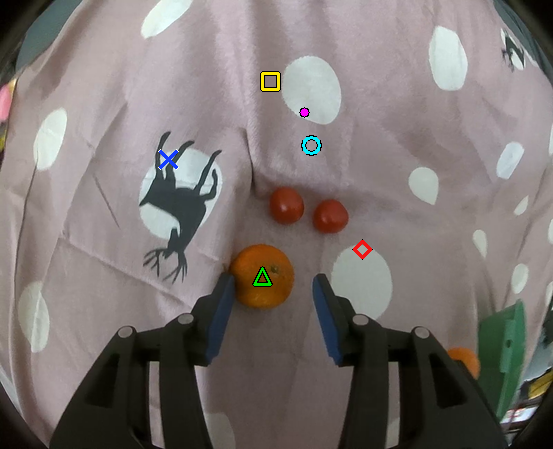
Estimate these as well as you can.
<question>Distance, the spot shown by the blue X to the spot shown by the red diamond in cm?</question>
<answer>18.1 centimetres</answer>
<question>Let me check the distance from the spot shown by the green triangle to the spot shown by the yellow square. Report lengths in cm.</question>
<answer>14.2 centimetres</answer>
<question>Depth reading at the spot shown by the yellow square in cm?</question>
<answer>13.8 centimetres</answer>
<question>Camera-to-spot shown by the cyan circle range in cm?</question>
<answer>16.3 centimetres</answer>
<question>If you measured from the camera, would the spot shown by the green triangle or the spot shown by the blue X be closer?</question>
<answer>the spot shown by the green triangle</answer>
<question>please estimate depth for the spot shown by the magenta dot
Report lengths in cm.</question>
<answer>16.3 centimetres</answer>
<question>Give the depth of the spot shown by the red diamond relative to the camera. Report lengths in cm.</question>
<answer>18.2 centimetres</answer>
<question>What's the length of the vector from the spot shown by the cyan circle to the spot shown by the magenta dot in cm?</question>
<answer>3.3 centimetres</answer>
